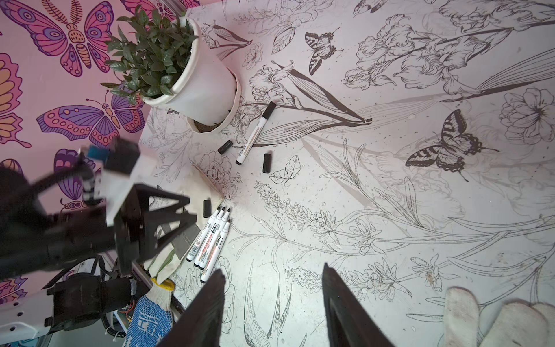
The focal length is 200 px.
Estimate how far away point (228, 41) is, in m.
0.515
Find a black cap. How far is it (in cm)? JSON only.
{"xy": [270, 107], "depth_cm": 39.4}
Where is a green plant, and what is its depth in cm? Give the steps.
Location: (153, 62)
Edges: (128, 98), (160, 17)
Span in pixels = √((160 - 128)² + (98 - 17)²) = 87 px
Real span ≈ 14.1 cm
Depth = focal length · real span / span in pixels = 200 · 14.1 / 87 = 32.4 cm
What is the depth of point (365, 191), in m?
0.290
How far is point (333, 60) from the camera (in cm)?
36.0
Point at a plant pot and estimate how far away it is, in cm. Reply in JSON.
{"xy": [203, 89], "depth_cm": 36.9}
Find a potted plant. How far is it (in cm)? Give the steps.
Location: (172, 70)
Edges: (160, 106), (186, 18)
Span in pixels = √((186 - 160)² + (106 - 18)²) = 92 px
Real span ≈ 15.5 cm
Depth = focal length · real span / span in pixels = 200 · 15.5 / 92 = 33.7 cm
